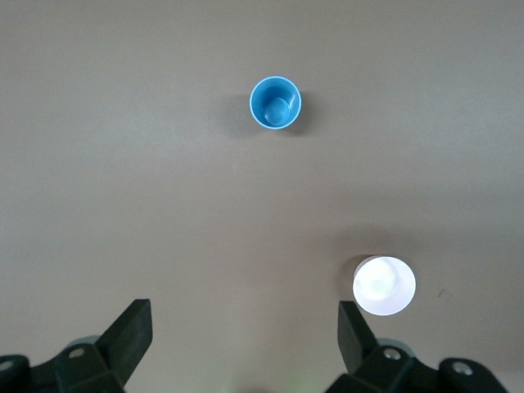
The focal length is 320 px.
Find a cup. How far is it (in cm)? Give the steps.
Location: (275, 100)
Opposite edges: (250, 102), (300, 102)
Apparent size = 300 - 250 = 50 px
Actual size ~ 8.7 cm
Distance = focal length * actual size / apparent size = 320 * 8.7 / 50 = 55.7 cm
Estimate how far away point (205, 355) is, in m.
0.688
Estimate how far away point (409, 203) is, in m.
0.624
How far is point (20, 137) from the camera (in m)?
0.639
